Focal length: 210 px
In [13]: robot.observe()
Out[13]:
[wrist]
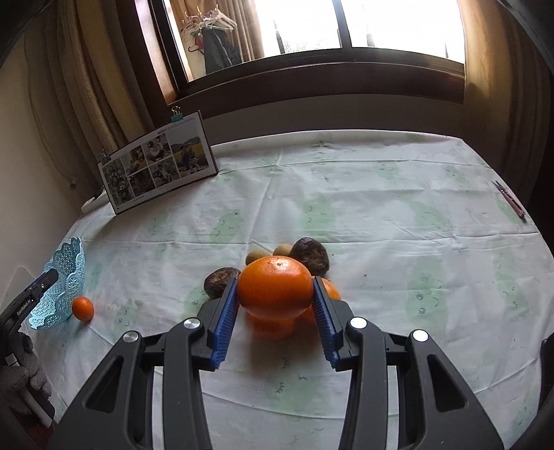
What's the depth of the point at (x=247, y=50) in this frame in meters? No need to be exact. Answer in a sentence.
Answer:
The estimated depth of the point at (x=247, y=50) from the camera is 1.54 m.
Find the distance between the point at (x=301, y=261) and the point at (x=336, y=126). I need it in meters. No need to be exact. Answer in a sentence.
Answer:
Measured point to point, the point at (x=301, y=261) and the point at (x=336, y=126) are 0.63 m apart.
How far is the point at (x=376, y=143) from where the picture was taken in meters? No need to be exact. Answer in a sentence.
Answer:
Looking through the camera, the point at (x=376, y=143) is about 0.38 m away.
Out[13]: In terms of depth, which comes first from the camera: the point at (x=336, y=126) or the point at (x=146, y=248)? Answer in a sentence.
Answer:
Comparing how far the point at (x=336, y=126) and the point at (x=146, y=248) are from the camera, the nearer is the point at (x=146, y=248).
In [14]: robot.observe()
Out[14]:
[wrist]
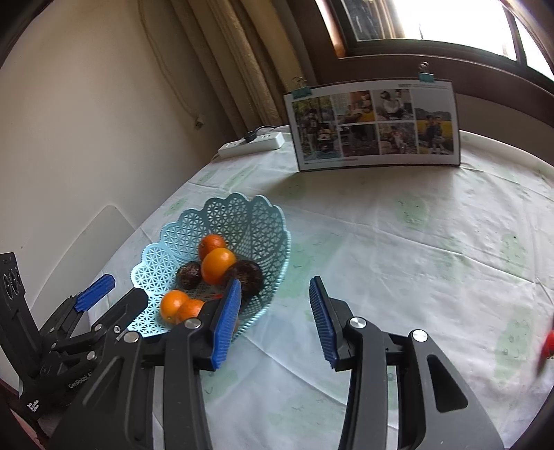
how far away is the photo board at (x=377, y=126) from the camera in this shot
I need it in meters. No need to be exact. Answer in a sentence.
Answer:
Along the camera's viewing axis, the photo board at (x=377, y=126) is 0.28 m out.
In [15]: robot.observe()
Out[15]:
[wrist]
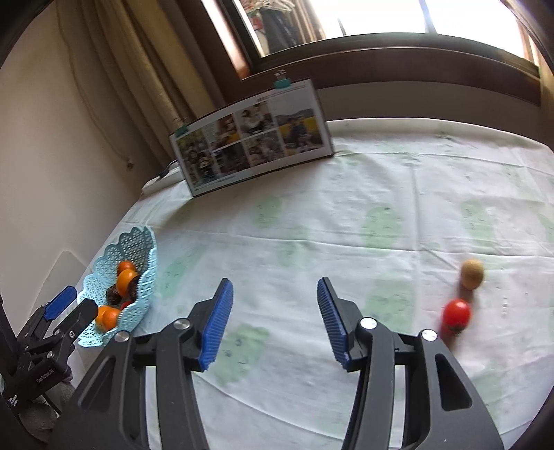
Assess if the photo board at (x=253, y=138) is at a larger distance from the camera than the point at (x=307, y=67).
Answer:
no
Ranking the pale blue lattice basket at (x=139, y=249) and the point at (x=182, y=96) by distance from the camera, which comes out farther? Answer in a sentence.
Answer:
Of the pale blue lattice basket at (x=139, y=249) and the point at (x=182, y=96), the one with the larger depth is the point at (x=182, y=96).
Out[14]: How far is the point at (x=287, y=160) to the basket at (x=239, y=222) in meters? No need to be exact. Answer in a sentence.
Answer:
The segment joining the point at (x=287, y=160) and the basket at (x=239, y=222) has a length of 0.21 m.
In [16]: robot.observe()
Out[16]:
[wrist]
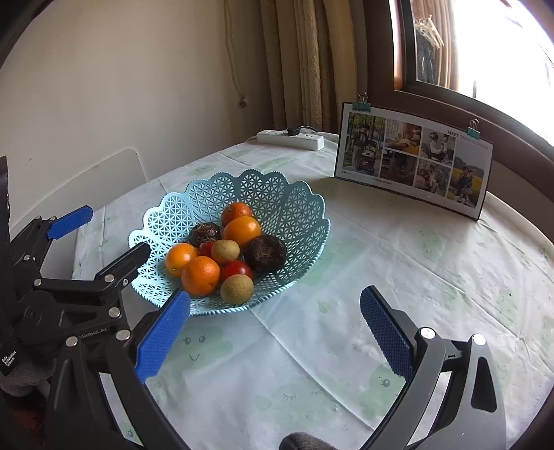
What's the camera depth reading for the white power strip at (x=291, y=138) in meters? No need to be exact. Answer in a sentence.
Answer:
Seen from the camera, the white power strip at (x=291, y=138) lies at a depth of 0.51 m.
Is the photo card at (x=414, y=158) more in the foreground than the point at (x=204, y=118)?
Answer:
yes
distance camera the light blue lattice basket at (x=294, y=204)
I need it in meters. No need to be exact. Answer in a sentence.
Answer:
Seen from the camera, the light blue lattice basket at (x=294, y=204) lies at a depth of 0.26 m.
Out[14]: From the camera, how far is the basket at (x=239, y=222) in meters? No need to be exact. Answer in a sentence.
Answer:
Along the camera's viewing axis, the basket at (x=239, y=222) is 0.28 m out.
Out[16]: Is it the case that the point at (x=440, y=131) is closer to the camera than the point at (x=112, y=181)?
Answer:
yes
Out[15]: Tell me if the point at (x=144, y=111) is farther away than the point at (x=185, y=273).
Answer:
yes
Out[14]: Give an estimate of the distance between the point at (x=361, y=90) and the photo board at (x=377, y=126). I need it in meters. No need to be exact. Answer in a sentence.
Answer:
The distance of the point at (x=361, y=90) from the photo board at (x=377, y=126) is about 0.06 m.
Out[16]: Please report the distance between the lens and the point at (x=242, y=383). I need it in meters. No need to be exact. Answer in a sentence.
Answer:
The camera sees the point at (x=242, y=383) at a depth of 0.14 m.
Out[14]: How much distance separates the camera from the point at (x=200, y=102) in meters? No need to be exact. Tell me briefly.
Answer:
The depth at the point at (x=200, y=102) is 0.75 m.
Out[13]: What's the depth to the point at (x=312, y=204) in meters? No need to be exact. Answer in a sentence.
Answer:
The distance between the lens and the point at (x=312, y=204) is 0.29 m.
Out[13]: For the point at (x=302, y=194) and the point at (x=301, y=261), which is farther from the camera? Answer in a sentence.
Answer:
Between the point at (x=302, y=194) and the point at (x=301, y=261), the one lying at greater depth is the point at (x=302, y=194).
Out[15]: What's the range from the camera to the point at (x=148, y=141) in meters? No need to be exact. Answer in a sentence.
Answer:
Seen from the camera, the point at (x=148, y=141) lies at a depth of 0.78 m.
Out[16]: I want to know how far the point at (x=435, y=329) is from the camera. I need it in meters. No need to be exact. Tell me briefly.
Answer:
The point at (x=435, y=329) is at a depth of 0.14 m.
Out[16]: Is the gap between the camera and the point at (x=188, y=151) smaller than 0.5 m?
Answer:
no
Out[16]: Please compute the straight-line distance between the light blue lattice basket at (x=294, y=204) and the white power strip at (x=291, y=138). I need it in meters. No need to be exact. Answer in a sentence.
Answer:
The segment joining the light blue lattice basket at (x=294, y=204) and the white power strip at (x=291, y=138) has a length of 0.32 m.
